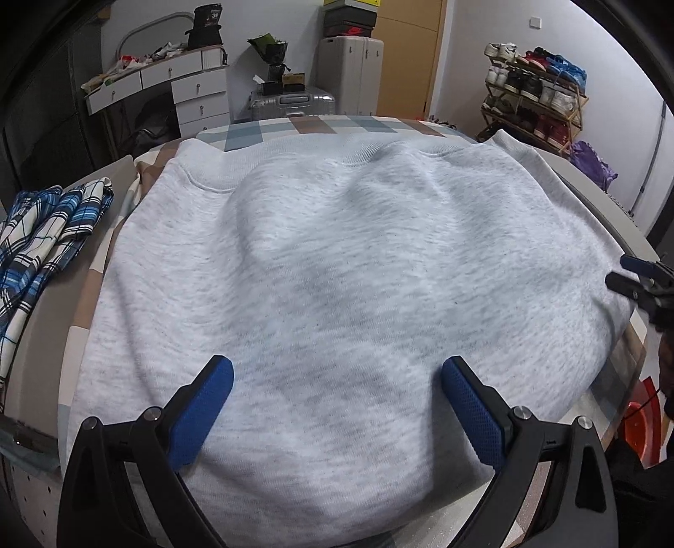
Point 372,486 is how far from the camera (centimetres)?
7.8 centimetres
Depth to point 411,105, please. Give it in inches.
73.8 inches
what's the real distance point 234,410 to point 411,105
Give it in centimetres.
255.9 centimetres
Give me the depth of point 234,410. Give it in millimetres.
96 millimetres
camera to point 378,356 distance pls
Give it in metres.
0.108 metres
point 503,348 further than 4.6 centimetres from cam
yes
